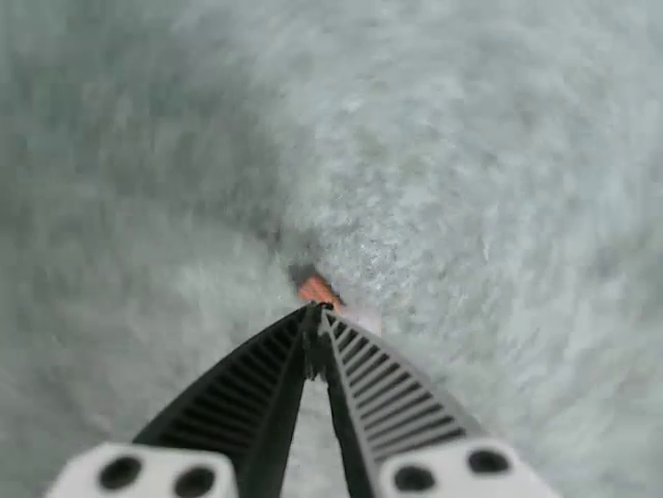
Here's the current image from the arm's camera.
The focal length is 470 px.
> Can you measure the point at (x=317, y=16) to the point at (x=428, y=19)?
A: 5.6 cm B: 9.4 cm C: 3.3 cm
C
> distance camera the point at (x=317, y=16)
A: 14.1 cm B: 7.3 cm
A
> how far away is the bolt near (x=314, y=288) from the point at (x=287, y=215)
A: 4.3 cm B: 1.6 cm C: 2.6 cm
C
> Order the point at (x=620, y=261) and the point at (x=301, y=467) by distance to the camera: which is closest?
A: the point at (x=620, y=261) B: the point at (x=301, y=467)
A
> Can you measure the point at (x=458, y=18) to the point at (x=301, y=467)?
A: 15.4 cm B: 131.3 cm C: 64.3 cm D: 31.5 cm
A
